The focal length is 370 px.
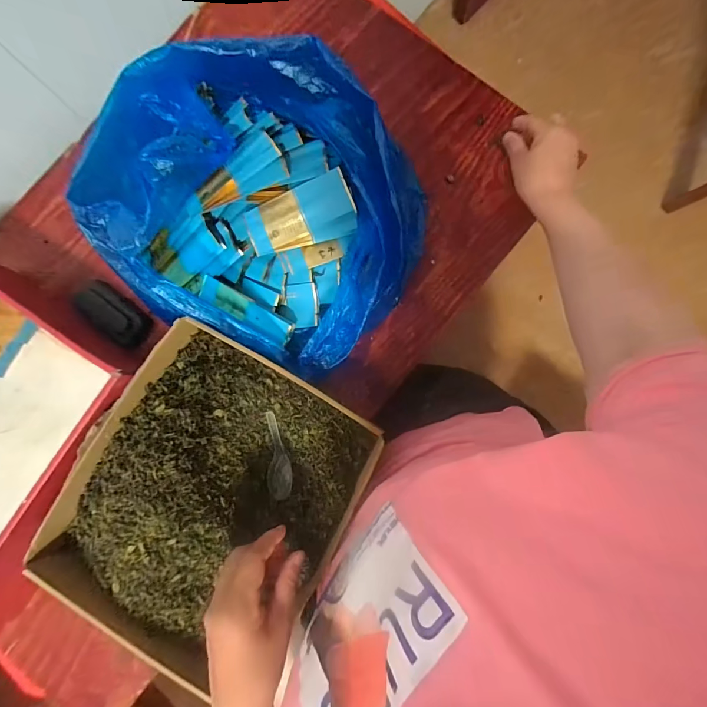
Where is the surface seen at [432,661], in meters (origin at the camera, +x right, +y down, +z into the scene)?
(0.042, 0.163, 0.194)

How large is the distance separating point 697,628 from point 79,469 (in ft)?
1.675

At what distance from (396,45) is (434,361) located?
76.4 centimetres

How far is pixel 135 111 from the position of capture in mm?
405

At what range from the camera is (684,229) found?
3.324ft

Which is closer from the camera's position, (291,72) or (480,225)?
(291,72)

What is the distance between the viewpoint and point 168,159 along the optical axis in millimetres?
365

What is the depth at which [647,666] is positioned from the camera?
0.138m

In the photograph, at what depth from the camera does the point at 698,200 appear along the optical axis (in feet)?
3.221

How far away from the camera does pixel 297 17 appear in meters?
0.567

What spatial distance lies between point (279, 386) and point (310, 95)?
0.357 m

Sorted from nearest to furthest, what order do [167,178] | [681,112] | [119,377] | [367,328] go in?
[167,178], [119,377], [367,328], [681,112]

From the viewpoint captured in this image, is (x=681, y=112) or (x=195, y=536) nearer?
(x=195, y=536)

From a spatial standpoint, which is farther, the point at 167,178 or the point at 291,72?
the point at 291,72

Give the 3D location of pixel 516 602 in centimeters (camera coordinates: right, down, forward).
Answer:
(8.0, 12.3, 18.1)

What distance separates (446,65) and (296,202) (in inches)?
12.91

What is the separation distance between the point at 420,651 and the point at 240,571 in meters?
0.182

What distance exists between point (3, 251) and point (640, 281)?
4.962 ft

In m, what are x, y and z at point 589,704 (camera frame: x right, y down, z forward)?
(0.090, 0.134, 0.141)

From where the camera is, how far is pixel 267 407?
0.432 m

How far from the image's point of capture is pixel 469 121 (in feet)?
1.699

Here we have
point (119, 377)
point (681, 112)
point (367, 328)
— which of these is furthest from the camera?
point (681, 112)

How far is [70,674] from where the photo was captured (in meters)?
0.458
